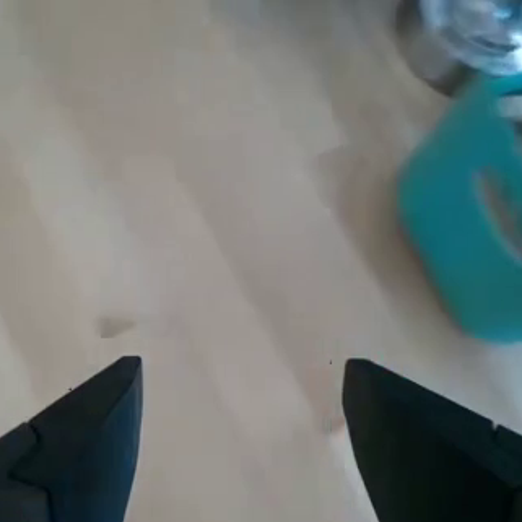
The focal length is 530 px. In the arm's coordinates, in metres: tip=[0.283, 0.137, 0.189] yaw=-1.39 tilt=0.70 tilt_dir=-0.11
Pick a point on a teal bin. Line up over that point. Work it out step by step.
Teal bin: pixel (521, 295)
Going straight down, the gripper lands at: (134, 428)
Gap right in the picture ≈ 0.219 m
Gap up in the picture ≈ 0.076 m
Picture right, in the arm's axes = (cos(yaw), sin(yaw)) = (cos(-1.39), sin(-1.39)) = (0.180, -0.984)
Picture up, in the arm's axes = (-sin(yaw), cos(yaw)) = (0.984, 0.180)
Move = gap right × picture right + gap up × picture up = 0.219 × (0.180, -0.984) + 0.076 × (0.984, 0.180) = (0.114, -0.202) m
New position = tip + move = (0.283, 0.137) + (0.114, -0.202) = (0.397, -0.065) m
Length of the move = √(0.114² + (-0.202)²) = 0.232 m
Lined up before the move (within 0.02 m)? 0.232 ≥ 0.02, so no
